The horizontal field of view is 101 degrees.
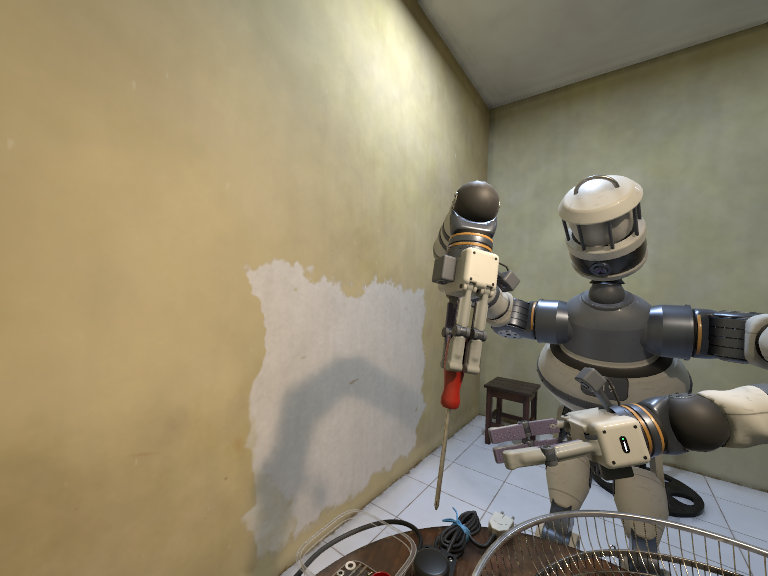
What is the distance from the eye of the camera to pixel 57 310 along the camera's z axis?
0.649 meters

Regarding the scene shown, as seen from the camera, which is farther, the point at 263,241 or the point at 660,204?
the point at 660,204

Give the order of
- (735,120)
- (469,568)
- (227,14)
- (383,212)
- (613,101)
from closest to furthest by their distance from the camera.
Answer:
(469,568), (227,14), (383,212), (735,120), (613,101)

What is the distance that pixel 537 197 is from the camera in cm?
244.8

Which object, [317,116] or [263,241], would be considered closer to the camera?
[263,241]

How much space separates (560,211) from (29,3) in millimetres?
1137

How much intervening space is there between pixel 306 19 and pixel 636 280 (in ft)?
7.678

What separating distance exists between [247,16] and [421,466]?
7.058 ft

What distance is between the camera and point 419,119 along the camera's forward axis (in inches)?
70.00

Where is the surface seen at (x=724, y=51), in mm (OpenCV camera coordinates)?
(2014, -1399, 1865)

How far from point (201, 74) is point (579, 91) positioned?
2554 millimetres

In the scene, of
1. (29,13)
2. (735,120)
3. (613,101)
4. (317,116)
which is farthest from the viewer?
(613,101)

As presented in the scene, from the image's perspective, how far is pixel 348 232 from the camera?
133.7 centimetres

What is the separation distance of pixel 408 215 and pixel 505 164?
1.394m

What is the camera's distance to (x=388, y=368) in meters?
1.596

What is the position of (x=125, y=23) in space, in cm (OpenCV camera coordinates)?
(-59.5, -60.9, 72.6)

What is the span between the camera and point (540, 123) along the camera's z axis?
245.3 cm

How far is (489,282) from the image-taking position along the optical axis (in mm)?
420

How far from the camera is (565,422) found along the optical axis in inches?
17.38

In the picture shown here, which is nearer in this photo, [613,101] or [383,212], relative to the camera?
[383,212]

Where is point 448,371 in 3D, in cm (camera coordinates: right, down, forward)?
(8.7, 11.2, 42.3)

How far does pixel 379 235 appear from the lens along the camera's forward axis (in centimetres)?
150.9

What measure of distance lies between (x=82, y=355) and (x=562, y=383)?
1128mm
